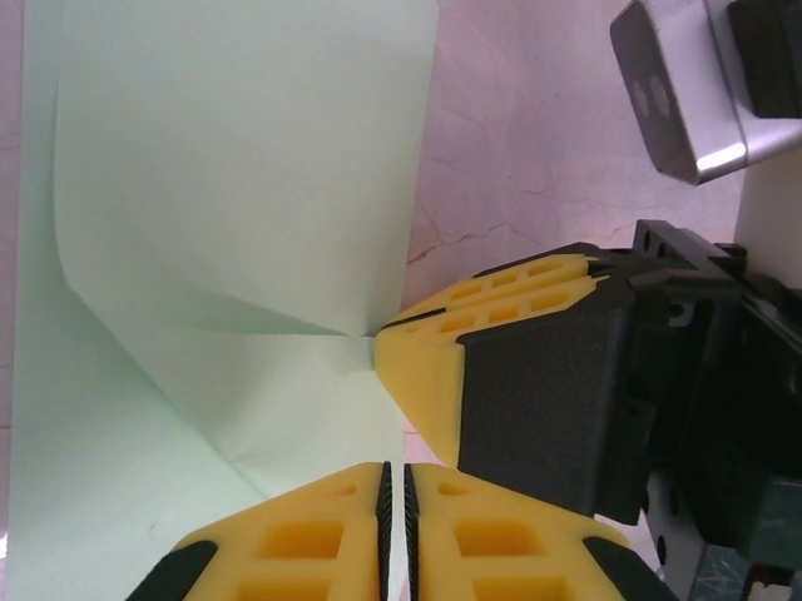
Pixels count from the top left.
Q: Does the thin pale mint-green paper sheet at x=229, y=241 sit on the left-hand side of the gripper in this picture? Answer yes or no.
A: yes
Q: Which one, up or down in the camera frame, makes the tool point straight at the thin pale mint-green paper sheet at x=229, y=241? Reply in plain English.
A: Up from the camera's view.
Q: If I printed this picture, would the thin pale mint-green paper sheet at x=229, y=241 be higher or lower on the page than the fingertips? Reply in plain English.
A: The thin pale mint-green paper sheet at x=229, y=241 is higher in the picture.
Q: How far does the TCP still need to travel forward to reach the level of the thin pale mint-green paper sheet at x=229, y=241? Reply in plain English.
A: Approx. 4.3 cm.
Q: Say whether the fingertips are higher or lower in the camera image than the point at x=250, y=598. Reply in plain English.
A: In the camera image, the fingertips appear higher than the point at x=250, y=598.
